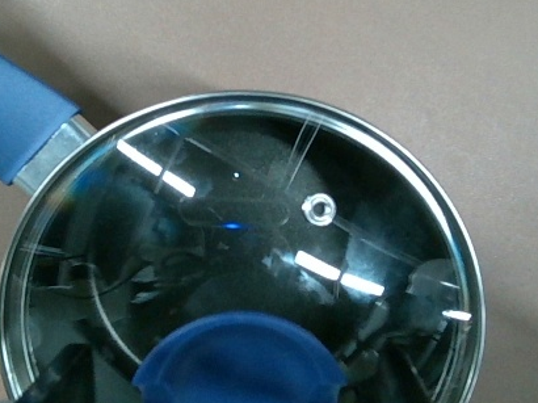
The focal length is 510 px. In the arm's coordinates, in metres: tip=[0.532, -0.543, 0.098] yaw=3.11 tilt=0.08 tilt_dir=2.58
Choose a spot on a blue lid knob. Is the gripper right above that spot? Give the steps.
Blue lid knob: at (238, 399)
Spot straight below the gripper: (235, 379)
Gap right in the image ≈ 0.001 m
Gap up in the image ≈ 0.008 m, ignoring height (the point only appears below the landing spot because of the viewpoint)
Image right, in the arm's axes = (cos(yaw), sin(yaw)) = (cos(3.11), sin(3.11)) = (-1.000, 0.032)
Image up, in the arm's axes = (-sin(yaw), cos(yaw)) = (-0.032, -1.000)
Move = gap right × image right + gap up × image up = 0.001 × (-1.000, 0.032) + 0.008 × (-0.032, -1.000) = (-0.001, -0.008) m
New position = tip + move = (0.532, -0.543) + (-0.001, -0.008) = (0.531, -0.551) m
Length of the move = √((-0.001)² + (-0.008)²) = 0.008 m
Lined up (within 0.02 m)? 0.008 < 0.02, so yes
